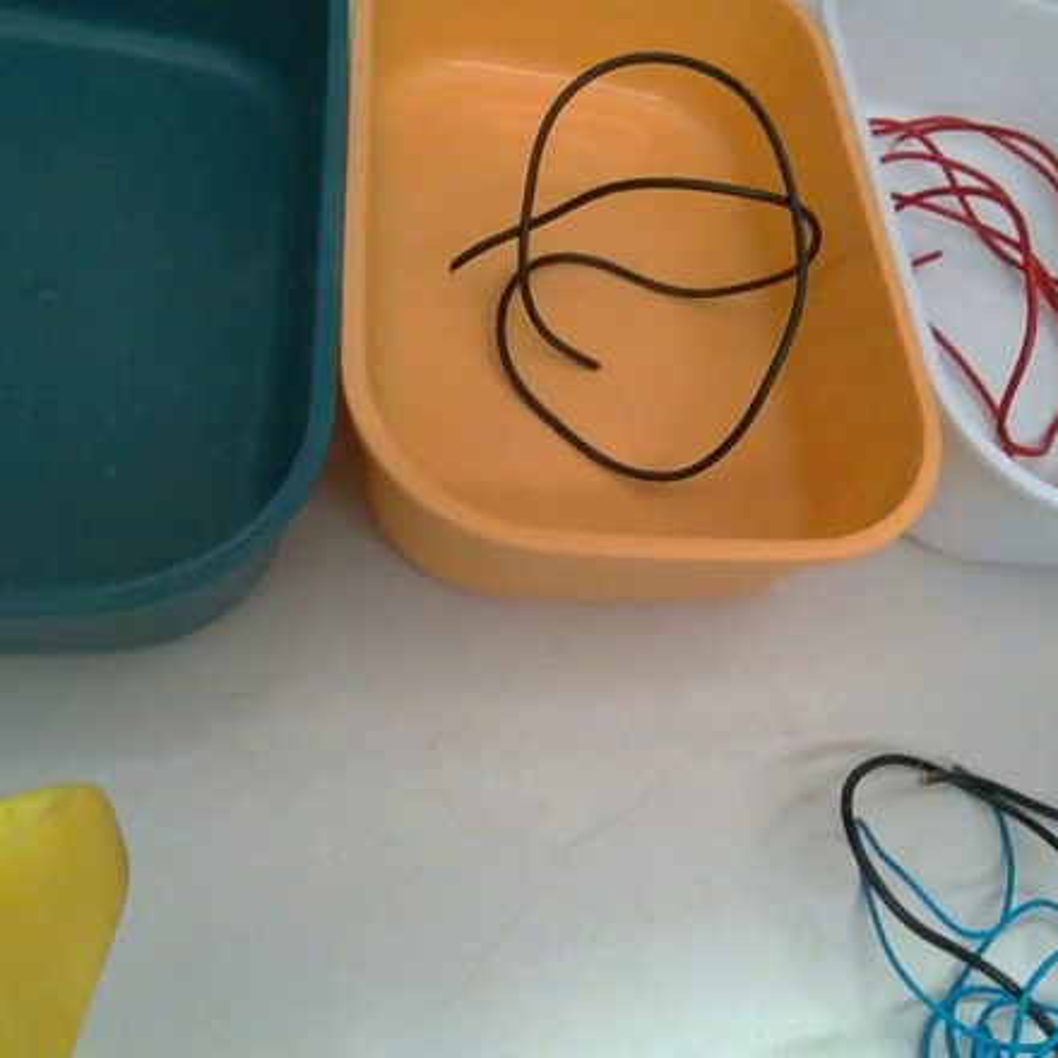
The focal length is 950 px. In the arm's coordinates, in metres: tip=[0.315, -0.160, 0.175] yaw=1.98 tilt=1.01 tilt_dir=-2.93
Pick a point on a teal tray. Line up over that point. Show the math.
Teal tray: at (78, 109)
Spot straight below the gripper: (396, 952)
Error right in the image ≈ -0.129 m
Error up in the image ≈ 0.246 m
Image right, in the arm's axes = (cos(yaw), sin(yaw)) = (cos(1.98), sin(1.98)) = (-0.398, 0.917)
Image up, in the arm's axes = (-sin(yaw), cos(yaw)) = (-0.917, -0.398)
Move = error right * image right + error up * image up = -0.129 * (-0.398, 0.917) + 0.246 * (-0.917, -0.398) = (-0.174, -0.216) m
Target = tip + move = (0.315, -0.160) + (-0.174, -0.216) = (0.141, -0.376) m
Distance to move = sqrt((-0.174)^2 + (-0.216)^2) = 0.277 m
Lined up before moving (within 0.02 m)? 0.277 >= 0.02, so no
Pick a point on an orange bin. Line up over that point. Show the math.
Orange bin: at (489, 1)
Spot straight below the gripper: (396, 952)
Error right in the image ≈ 0.000 m
Error up in the image ≈ 0.309 m
Image right, in the arm's axes = (cos(yaw), sin(yaw)) = (cos(1.98), sin(1.98)) = (-0.398, 0.917)
Image up, in the arm's axes = (-sin(yaw), cos(yaw)) = (-0.917, -0.398)
Move = error right * image right + error up * image up = 0.000 * (-0.398, 0.917) + 0.309 * (-0.917, -0.398) = (-0.283, -0.123) m
Target = tip + move = (0.315, -0.160) + (-0.283, -0.123) = (0.032, -0.283) m
Distance to move = sqrt((-0.283)^2 + (-0.123)^2) = 0.309 m
Lined up before moving (within 0.02 m)? 0.309 >= 0.02, so no
